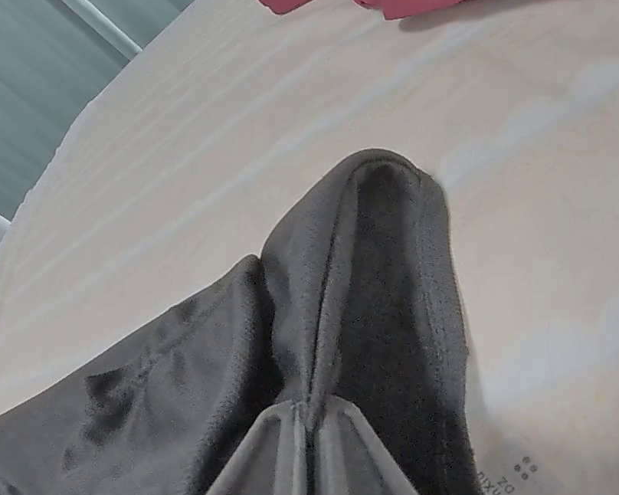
(1) Find the distance between pixel (4, 40) and the camera. [cm] Just the number.
Solution: 130.9
(2) How much distance separates the camera from pixel (47, 145)? [cm] Just the number.
Solution: 177.6
(3) Estimate the distance from the camera to pixel (186, 129). [cm] Just the number.
Solution: 35.6
(4) Nearer to camera: pixel (532, 231), or pixel (19, 188)?
Solution: pixel (532, 231)
